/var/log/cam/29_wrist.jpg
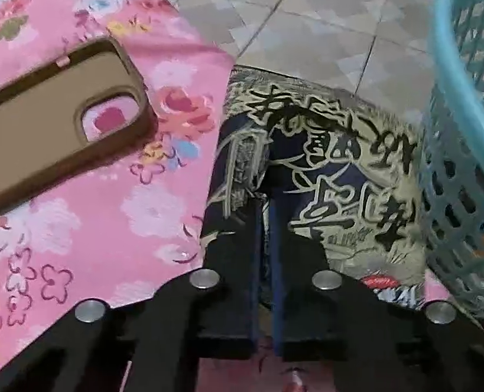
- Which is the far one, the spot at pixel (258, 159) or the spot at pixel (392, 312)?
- Of the spot at pixel (258, 159) and the spot at pixel (392, 312), the one with the larger depth is the spot at pixel (258, 159).
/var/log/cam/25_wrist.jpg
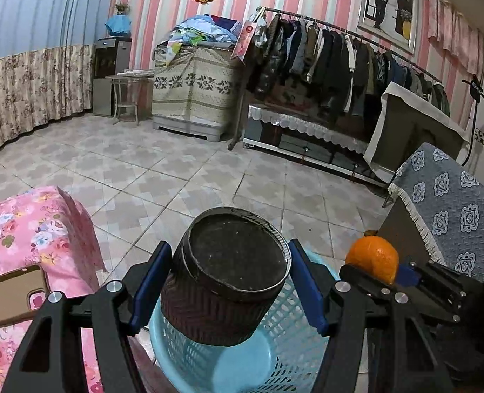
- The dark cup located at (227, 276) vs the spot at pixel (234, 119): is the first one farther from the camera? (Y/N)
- N
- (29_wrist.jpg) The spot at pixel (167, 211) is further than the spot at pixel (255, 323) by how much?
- With the spot at pixel (255, 323) set to zero depth, the spot at pixel (167, 211) sits at 2.7 in.
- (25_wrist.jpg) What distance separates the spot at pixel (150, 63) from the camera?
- The spot at pixel (150, 63) is at a depth of 81.3 in.
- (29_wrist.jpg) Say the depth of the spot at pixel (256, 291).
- Measured from the camera, the spot at pixel (256, 291) is 3.2 in away.
